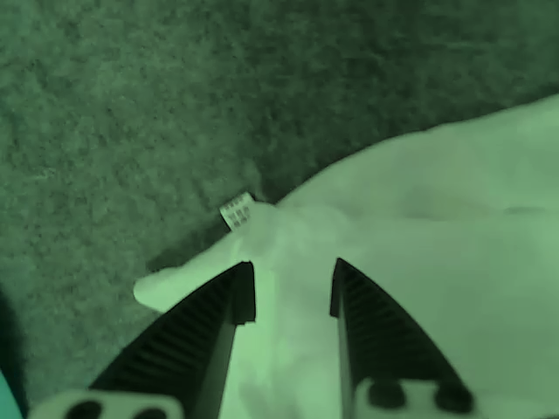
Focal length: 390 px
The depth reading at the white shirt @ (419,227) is 162mm.
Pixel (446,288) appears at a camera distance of 171mm.
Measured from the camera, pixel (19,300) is 173mm away.
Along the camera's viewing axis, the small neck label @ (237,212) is 159mm out.
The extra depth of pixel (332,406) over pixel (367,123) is 44mm.
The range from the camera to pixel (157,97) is 144mm.
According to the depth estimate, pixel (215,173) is 153mm from the camera.
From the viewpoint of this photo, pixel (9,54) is 138mm away.
